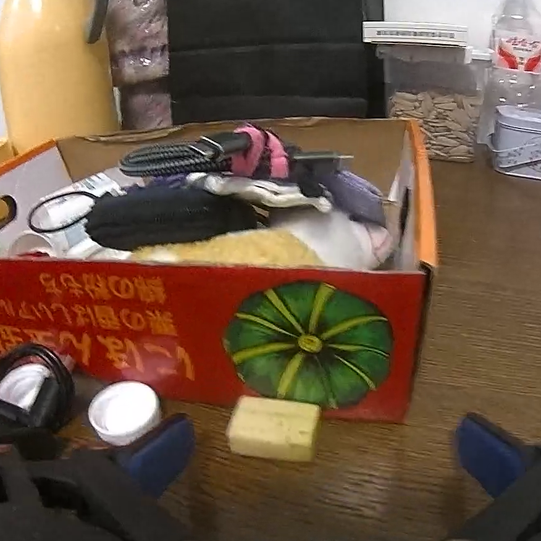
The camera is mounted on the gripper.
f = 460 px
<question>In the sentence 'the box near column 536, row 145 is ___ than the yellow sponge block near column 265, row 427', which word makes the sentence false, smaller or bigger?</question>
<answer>Smaller</answer>
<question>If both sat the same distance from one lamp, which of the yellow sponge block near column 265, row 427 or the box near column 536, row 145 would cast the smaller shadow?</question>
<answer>The yellow sponge block</answer>
